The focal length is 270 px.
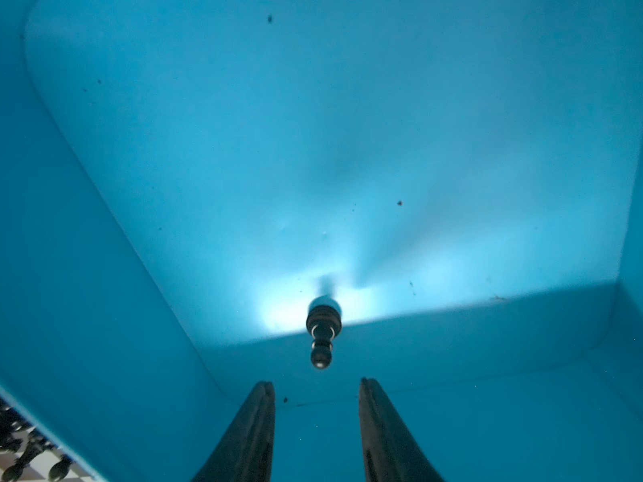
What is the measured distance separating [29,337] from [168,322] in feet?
0.171

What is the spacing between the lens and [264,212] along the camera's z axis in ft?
0.339

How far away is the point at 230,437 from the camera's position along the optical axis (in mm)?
67

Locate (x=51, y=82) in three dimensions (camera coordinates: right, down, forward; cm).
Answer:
(-9.2, -5.1, 9.0)

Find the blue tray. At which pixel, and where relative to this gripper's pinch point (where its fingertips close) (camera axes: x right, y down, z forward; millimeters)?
(105, 250), offset (-81, -47, 9)

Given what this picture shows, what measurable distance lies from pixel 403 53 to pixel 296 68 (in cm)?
3.1

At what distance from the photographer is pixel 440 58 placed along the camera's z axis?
78mm

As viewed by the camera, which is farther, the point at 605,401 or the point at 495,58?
the point at 605,401

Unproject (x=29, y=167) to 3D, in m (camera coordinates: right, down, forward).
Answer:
(-0.095, -0.022, 0.085)

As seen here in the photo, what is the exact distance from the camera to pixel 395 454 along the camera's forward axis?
0.062 metres

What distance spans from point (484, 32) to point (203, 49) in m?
0.081

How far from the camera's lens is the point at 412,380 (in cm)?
13.5

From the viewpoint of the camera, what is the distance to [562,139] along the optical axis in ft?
0.279

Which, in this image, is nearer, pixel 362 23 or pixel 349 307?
pixel 362 23

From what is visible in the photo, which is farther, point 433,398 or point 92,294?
point 433,398

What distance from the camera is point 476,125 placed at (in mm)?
85

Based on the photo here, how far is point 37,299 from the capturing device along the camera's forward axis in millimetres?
79

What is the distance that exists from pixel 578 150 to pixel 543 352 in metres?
0.083
